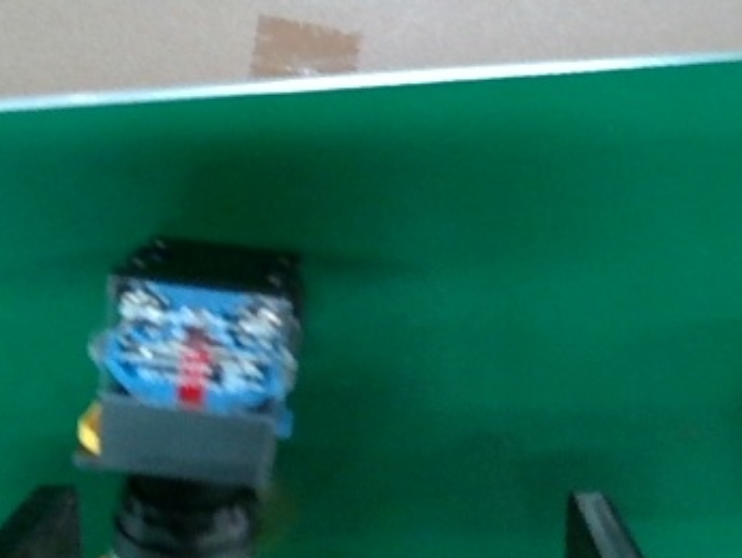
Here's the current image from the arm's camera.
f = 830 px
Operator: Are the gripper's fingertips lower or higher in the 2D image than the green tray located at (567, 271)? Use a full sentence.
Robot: In the 2D image, the gripper's fingertips appear lower than the green tray located at (567, 271).
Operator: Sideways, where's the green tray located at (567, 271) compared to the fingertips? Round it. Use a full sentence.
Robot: Relative to the jaws, the side-to-side position of the green tray located at (567, 271) is 2 inches to the right.
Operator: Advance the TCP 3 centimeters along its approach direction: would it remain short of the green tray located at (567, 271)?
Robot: no
